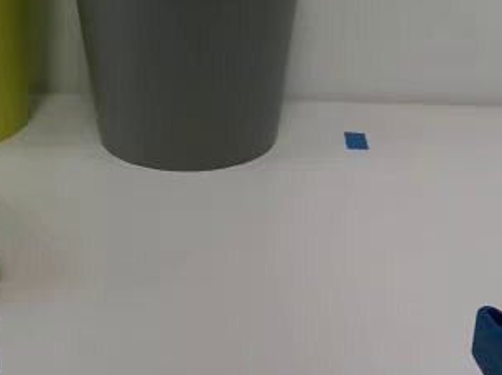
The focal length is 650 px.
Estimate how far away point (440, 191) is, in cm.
49.2
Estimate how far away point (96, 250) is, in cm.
40.4
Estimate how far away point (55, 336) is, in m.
0.33
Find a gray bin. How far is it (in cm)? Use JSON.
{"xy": [188, 4], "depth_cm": 44.9}
